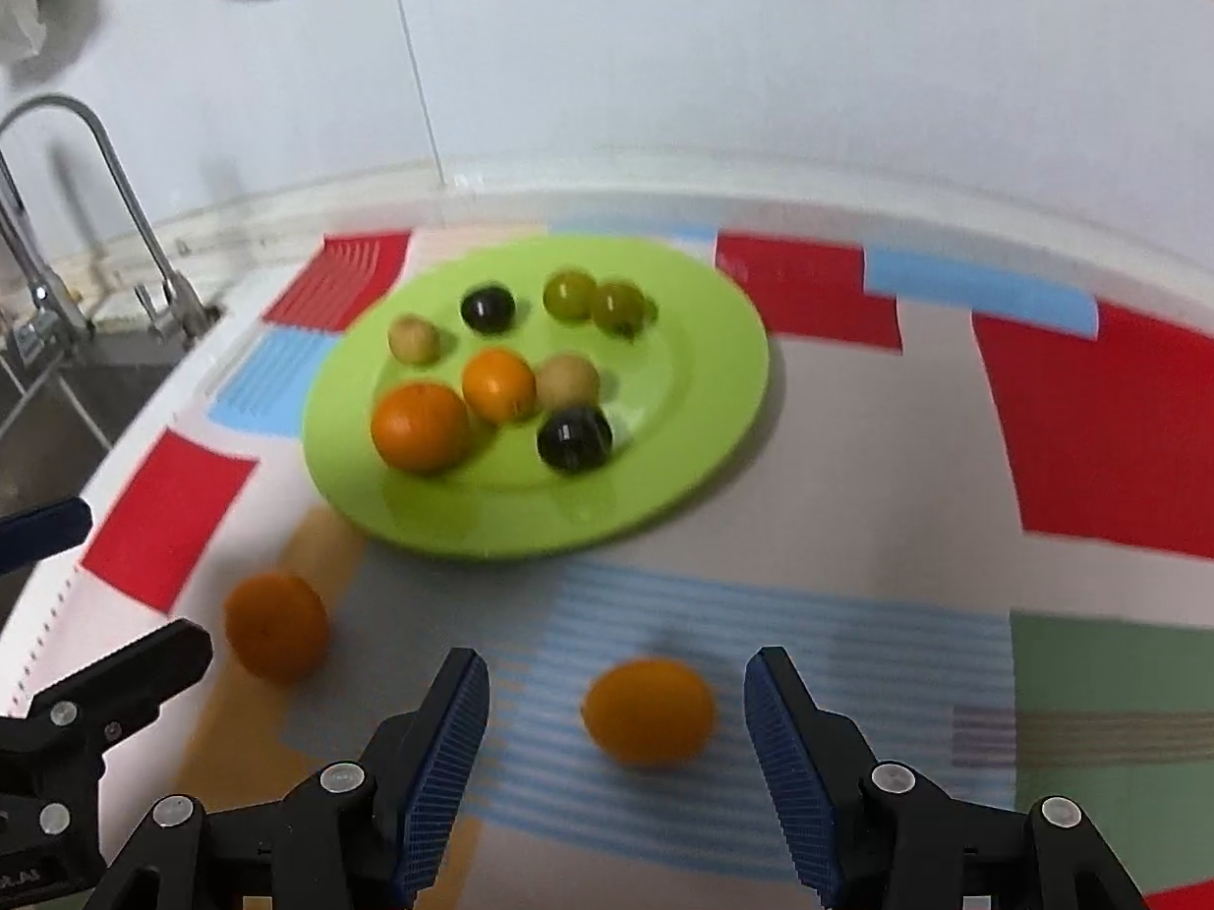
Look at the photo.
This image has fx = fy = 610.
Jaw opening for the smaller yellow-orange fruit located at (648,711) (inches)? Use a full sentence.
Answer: The smaller yellow-orange fruit located at (648,711) has a width of 1.5 inches.
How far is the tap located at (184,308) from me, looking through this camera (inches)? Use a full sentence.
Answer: The tap located at (184,308) is at a depth of 14.7 inches.
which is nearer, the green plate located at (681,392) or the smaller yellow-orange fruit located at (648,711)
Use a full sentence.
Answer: Between the green plate located at (681,392) and the smaller yellow-orange fruit located at (648,711), the one more in the foreground is the smaller yellow-orange fruit.
